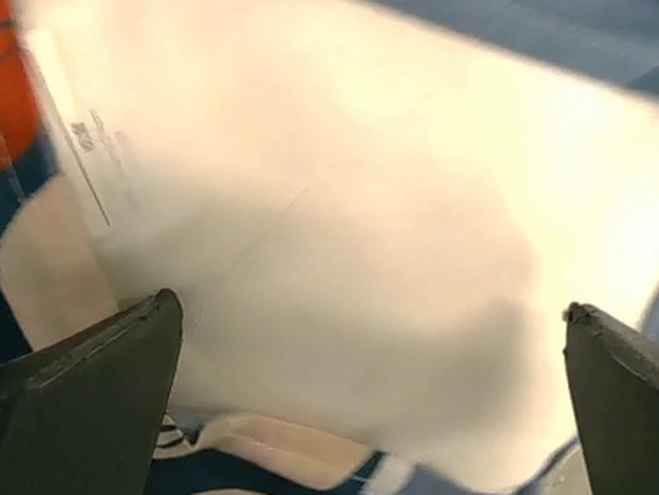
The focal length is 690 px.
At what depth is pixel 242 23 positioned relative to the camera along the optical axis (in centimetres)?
13.1

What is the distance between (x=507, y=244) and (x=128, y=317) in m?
0.086

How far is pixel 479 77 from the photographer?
0.146 metres

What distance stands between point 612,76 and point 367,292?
7.7 cm

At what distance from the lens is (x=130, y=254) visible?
0.465 ft

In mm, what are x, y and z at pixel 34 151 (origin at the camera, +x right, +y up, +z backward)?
(-54, 18, -132)

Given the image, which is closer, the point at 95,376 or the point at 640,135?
the point at 95,376

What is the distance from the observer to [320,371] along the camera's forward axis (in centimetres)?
16.2

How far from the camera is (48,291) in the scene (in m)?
0.140

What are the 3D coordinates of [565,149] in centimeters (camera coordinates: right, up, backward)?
(5.6, 2.3, -15.7)

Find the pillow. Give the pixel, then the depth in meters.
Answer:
(367, 193), 0.148 meters

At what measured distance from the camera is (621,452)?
0.351ft

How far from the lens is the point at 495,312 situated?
0.166m

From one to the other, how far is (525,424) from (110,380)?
0.110m

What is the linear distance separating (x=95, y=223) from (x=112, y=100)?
0.080 ft

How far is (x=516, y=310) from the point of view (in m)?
0.167

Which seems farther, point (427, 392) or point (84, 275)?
point (427, 392)

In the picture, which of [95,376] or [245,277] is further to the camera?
[245,277]
